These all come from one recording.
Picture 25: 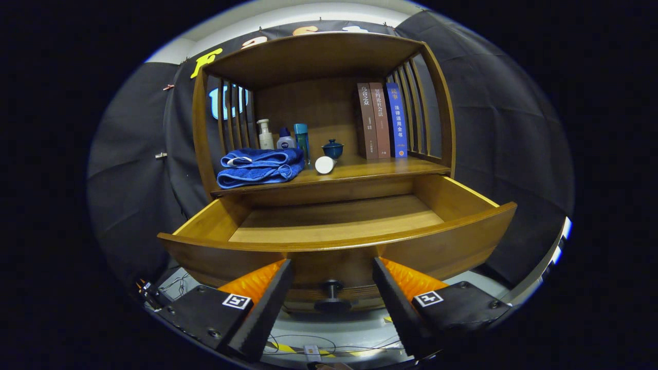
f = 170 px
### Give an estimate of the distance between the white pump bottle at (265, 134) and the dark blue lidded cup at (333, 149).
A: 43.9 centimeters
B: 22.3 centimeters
B: 22.3 centimeters

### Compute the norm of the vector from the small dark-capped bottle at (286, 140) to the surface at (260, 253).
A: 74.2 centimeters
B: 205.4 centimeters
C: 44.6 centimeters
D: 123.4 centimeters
C: 44.6 centimeters

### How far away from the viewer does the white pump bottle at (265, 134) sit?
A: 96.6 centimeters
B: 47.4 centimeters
B: 47.4 centimeters

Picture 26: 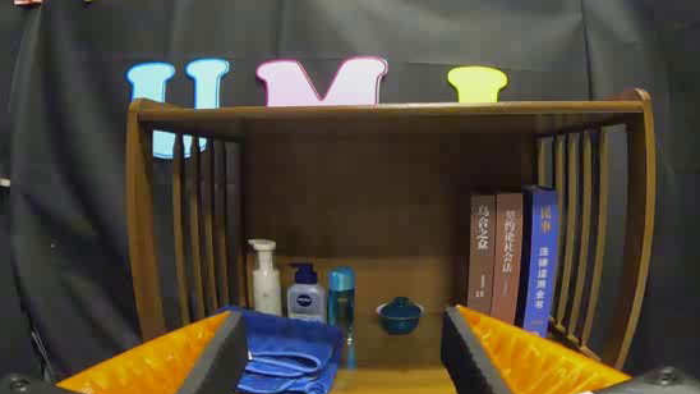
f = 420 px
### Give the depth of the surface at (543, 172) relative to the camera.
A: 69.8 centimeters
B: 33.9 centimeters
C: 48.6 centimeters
A: 69.8 centimeters

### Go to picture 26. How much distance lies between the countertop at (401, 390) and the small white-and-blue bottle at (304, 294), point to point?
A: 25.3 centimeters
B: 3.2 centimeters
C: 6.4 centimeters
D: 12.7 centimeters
A: 25.3 centimeters

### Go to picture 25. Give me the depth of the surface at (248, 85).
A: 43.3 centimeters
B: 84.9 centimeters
A: 43.3 centimeters

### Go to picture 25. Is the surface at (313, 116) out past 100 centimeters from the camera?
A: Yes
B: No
B: No

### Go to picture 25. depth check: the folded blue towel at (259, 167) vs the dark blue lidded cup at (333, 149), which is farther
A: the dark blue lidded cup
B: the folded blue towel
A: the dark blue lidded cup

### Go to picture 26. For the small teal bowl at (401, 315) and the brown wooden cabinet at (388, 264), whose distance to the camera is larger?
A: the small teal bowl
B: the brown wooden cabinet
B: the brown wooden cabinet

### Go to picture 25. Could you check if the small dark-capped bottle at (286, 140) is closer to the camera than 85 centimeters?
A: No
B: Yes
B: Yes

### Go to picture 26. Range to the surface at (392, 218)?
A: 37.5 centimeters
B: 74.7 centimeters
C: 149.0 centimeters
B: 74.7 centimeters

